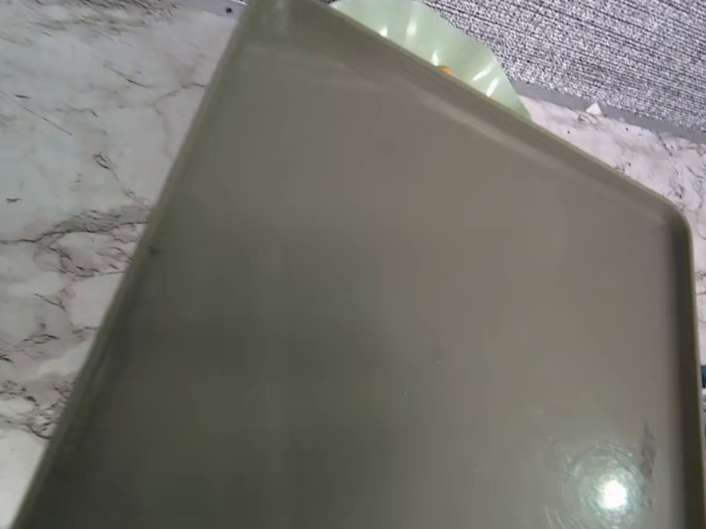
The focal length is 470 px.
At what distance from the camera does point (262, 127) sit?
0.482 ft

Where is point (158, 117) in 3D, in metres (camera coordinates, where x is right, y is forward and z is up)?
(-0.142, 0.372, 0.100)

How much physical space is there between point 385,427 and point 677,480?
11.9 cm

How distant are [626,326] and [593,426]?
0.042m

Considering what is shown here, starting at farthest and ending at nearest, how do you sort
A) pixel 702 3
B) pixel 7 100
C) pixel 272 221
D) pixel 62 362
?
pixel 702 3 → pixel 7 100 → pixel 62 362 → pixel 272 221

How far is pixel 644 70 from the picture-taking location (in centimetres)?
56.2

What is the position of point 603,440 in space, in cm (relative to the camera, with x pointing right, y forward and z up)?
(8.9, 15.3, -5.8)

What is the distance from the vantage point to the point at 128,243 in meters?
0.332

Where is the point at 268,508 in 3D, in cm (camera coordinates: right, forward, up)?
(-2.0, 11.1, -5.6)

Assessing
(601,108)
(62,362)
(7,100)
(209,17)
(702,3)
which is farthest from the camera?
(601,108)

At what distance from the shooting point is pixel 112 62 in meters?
0.377

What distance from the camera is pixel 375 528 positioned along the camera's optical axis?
0.119 m

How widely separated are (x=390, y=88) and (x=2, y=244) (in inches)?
10.60

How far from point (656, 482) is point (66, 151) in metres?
0.382

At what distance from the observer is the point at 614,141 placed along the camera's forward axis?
1.835 feet

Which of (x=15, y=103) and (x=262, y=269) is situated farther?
(x=15, y=103)

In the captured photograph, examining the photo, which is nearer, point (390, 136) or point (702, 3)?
point (390, 136)

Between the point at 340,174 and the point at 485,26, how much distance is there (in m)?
0.428

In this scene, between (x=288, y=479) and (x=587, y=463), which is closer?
(x=288, y=479)

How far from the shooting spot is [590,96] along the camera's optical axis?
0.590 m

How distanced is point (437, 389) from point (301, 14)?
12.3cm

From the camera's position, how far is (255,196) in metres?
0.138

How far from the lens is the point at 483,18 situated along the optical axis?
0.493 m
